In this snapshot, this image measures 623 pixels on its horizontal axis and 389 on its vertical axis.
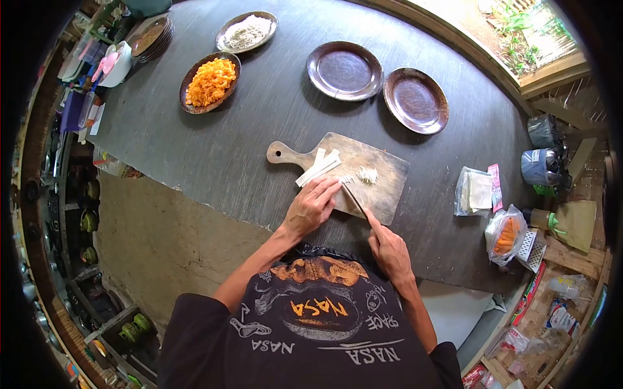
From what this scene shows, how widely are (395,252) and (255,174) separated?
13.83 inches

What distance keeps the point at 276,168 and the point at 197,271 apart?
157.4 cm

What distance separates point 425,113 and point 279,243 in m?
0.482

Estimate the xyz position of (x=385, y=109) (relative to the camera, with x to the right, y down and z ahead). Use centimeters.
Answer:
(17.6, -22.9, 43.3)

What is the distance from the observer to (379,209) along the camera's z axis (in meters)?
0.441

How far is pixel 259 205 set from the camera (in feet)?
1.478

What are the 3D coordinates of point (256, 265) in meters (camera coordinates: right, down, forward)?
(-0.119, 0.132, 0.385)

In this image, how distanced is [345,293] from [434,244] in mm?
341

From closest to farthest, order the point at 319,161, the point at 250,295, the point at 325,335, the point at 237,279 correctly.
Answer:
the point at 325,335 → the point at 250,295 → the point at 237,279 → the point at 319,161

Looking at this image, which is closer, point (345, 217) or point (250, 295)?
point (250, 295)

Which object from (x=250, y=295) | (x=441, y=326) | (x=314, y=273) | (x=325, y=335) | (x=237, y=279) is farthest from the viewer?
(x=441, y=326)

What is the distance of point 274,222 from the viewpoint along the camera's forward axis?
1.492 ft

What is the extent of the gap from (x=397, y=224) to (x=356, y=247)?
11.6 cm

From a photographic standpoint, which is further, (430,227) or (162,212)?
(162,212)

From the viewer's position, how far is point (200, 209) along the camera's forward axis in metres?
1.428

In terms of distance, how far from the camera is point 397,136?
0.440 m

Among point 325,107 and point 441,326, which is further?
point 441,326

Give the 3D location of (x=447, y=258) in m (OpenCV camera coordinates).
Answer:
(0.393, 0.166, 0.473)

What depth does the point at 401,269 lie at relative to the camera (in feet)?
1.208

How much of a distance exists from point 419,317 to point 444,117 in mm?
500

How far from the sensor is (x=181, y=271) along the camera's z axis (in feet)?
4.878

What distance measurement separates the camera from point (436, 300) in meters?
0.589

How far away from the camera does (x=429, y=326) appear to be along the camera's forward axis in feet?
1.108
